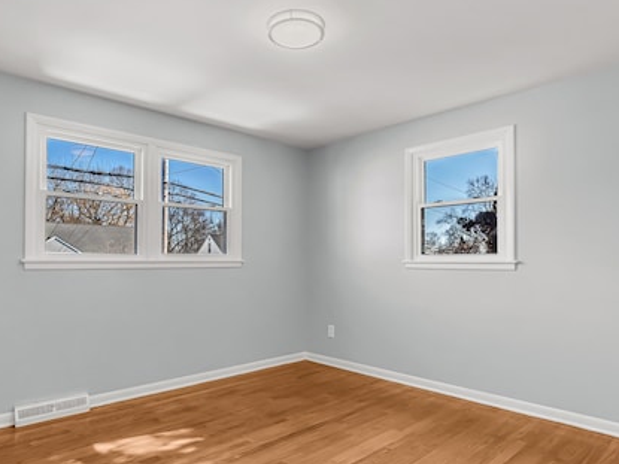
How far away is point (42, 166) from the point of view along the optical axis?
3425mm

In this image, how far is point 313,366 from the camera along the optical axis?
4.96 m

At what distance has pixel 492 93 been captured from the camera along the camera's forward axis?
369cm

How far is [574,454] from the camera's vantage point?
8.90 ft

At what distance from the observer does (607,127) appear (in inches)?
125

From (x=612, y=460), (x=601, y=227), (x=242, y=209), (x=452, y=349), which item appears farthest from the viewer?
(x=242, y=209)

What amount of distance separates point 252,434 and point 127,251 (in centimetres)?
197

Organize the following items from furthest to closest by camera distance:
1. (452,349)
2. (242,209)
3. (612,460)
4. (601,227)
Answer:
(242,209), (452,349), (601,227), (612,460)

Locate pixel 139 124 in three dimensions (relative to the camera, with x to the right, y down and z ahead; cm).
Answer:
(-153, -96, 398)

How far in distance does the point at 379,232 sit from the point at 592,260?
6.39 feet

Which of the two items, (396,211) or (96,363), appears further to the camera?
(396,211)

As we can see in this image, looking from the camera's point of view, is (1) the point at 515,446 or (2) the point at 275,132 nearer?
(1) the point at 515,446

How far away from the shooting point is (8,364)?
313 cm

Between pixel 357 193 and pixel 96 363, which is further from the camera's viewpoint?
pixel 357 193

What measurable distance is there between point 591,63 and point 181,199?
3530 millimetres

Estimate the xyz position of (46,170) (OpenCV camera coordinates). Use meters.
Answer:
(-2.08, -0.48, 3.47)

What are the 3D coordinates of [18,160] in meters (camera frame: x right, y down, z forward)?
(-2.18, -0.53, 3.28)

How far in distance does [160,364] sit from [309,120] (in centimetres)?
273

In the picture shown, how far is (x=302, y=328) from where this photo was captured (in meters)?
5.26

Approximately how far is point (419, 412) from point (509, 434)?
679mm

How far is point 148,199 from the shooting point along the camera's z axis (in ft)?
13.2

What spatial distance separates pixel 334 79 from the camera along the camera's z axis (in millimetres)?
3430

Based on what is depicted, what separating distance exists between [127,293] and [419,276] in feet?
8.87
